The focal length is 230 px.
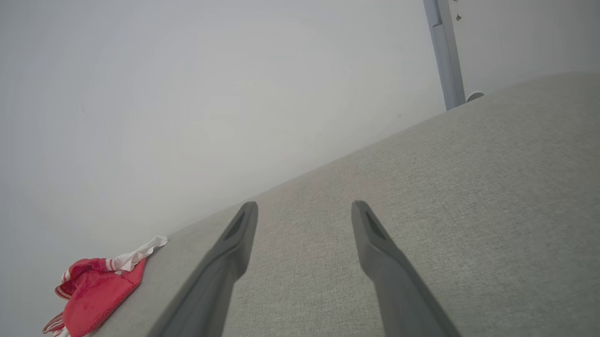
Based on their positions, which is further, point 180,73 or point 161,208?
point 161,208

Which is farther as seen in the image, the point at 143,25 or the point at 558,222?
the point at 143,25

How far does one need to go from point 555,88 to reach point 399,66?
0.260m

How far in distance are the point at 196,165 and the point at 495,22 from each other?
2.446ft

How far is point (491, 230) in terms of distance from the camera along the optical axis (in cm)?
18.7

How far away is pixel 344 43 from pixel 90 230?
935mm

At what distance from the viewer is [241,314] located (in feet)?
0.814

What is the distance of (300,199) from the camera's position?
366 millimetres

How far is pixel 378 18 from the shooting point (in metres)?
0.443

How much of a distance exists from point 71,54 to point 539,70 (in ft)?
3.429

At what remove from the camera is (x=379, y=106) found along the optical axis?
52.2 centimetres

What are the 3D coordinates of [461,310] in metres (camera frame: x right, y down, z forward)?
(0.115, 0.102, 0.160)

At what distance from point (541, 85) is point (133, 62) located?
0.732m

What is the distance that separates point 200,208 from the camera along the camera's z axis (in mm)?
674

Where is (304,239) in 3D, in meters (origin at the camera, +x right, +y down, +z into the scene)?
(0.007, 0.089, 0.287)

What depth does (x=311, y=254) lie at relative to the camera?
0.263 m

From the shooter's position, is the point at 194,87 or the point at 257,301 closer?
the point at 257,301

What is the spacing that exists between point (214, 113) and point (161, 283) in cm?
36.2

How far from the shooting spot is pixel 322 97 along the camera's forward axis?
1.697 feet

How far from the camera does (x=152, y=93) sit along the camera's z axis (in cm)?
52.9

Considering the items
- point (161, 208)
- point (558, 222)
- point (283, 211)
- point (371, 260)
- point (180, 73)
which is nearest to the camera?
point (371, 260)

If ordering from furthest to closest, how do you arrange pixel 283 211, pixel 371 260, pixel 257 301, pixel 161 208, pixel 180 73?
pixel 161 208
pixel 180 73
pixel 283 211
pixel 257 301
pixel 371 260

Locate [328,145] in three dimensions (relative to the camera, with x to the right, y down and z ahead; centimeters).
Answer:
(7.3, -5.3, 56.9)
